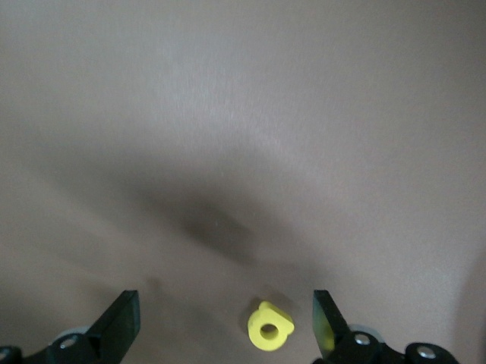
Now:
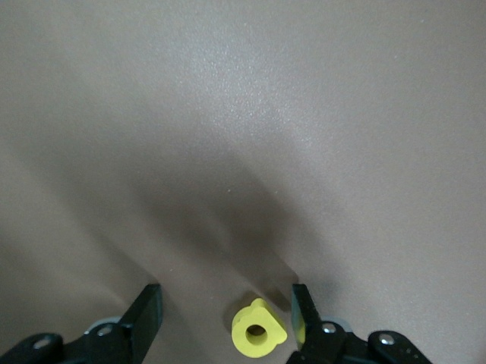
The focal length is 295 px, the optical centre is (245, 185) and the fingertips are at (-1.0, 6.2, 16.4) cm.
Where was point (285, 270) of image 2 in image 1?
[286, 271]
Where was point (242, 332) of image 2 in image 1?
[257, 332]
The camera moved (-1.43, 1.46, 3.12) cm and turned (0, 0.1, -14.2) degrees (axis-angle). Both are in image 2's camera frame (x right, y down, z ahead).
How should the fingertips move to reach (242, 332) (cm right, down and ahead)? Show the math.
In image 1: (257, 332)
Lens distortion: small
With the camera's turn undone = (257, 332) rotated by (0, -0.1, 14.2) degrees = (220, 330)
Parallax in x = 220 - 242 = -22 px
Pixels from centre = 220 - 245 = -25 px
Depth = (focal length * move right - pixels from centre * move ahead) / parallax = (295 * (-1.43) - (-25) * 3.12) / (-22) = (-421.85 - (-78)) / (-22) = -343.85 / (-22) = 15.6 cm
Right of the camera = (x - centre x) * depth / focal length = (242 - 245) * 15.6 / 295 = -0.2 cm
Down from the camera = (y - centre y) * depth / focal length = (332 - 185) * 15.6 / 295 = 7.8 cm
Offset = (right, down, depth) - fingertips = (-0.2, 7.8, 15.6) - (-1.0, 6.2, 16.4) = (0.8, 1.6, -0.8) cm
Between the fingers? maybe
